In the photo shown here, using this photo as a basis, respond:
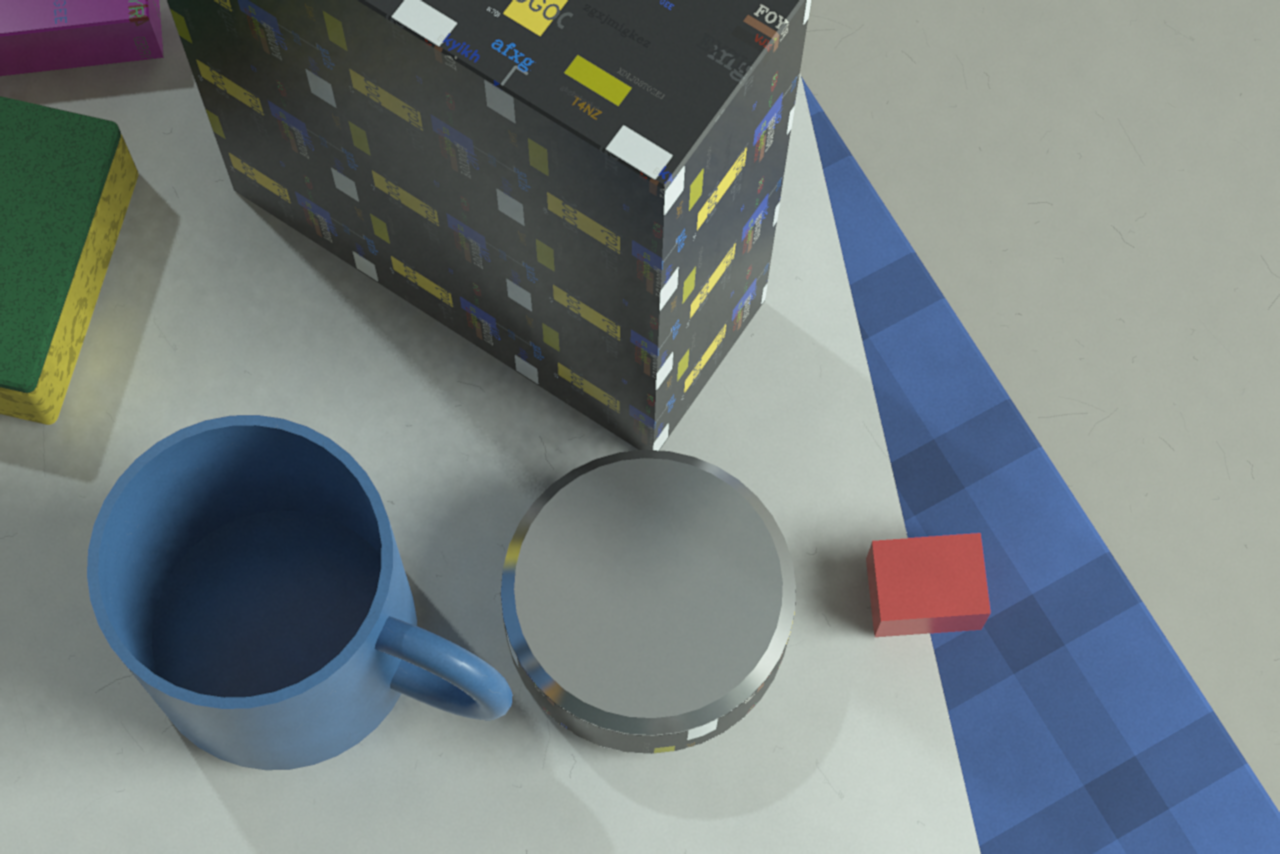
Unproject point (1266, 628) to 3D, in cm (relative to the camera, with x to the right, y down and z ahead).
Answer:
(40.4, 13.0, 158.5)

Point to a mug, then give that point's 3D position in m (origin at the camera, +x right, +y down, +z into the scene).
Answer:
(268, 596), at (-0.111, 0.051, 0.733)

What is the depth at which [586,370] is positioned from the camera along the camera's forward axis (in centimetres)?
71.6

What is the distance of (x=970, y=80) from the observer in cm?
171.1

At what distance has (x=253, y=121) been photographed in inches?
27.82

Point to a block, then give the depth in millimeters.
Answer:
(927, 585), 720 millimeters

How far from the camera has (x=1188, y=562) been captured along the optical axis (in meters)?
1.599

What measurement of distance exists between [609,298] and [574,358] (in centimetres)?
6.5

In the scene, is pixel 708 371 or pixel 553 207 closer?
pixel 553 207

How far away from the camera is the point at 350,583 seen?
0.735 meters

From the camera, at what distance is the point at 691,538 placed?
0.708 meters

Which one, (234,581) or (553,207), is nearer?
(553,207)

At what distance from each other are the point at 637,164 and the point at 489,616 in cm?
21.2

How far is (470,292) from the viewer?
720 millimetres

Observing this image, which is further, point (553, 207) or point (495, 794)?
point (495, 794)

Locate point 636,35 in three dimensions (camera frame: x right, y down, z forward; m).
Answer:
(-0.001, -0.092, 0.576)

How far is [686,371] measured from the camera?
2.355ft

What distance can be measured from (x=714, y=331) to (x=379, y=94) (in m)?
0.143

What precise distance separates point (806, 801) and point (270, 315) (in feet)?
0.734
